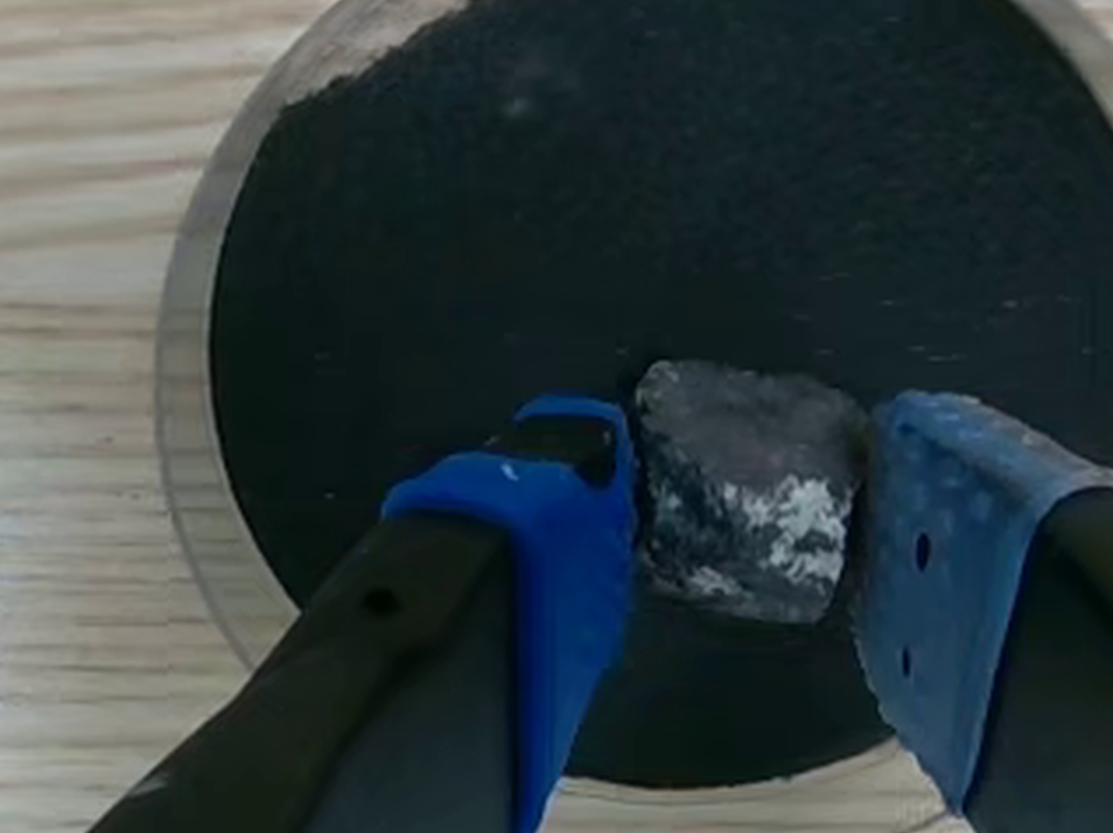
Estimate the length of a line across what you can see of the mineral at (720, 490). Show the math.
Real size ≈ 2.1 cm
Opposite edges: (641, 479), (852, 509)
Size in the image = sqrt((852 - 641)^2 + (509 - 479)^2) = 213 px
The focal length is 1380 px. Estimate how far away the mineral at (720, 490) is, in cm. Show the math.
Depth = focal length * real size / size in the image = 1380 * 2.1 / 213 = 13.6 cm
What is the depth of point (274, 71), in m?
0.11
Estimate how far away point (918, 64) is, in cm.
11.3
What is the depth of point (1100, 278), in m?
0.12
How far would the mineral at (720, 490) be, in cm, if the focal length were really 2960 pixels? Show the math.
Depth = focal length * real size / size in the image = 2960 * 2.1 / 213 = 29.2 cm
